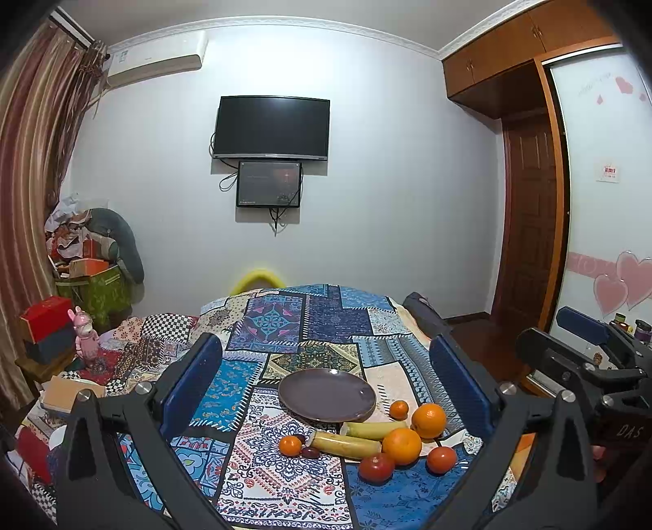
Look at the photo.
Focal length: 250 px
(1) distance camera point (448, 444)
Solution: 1.0 feet
(2) how far behind point (210, 447), depth-wise, is point (505, 166)?
Solution: 5.0 feet
(3) Could you work out the distance between point (129, 354) and point (210, 447)?
Solution: 2.4 feet
(4) Point (151, 226) vs point (478, 188), which is nearer the lens?
Solution: Point (151, 226)
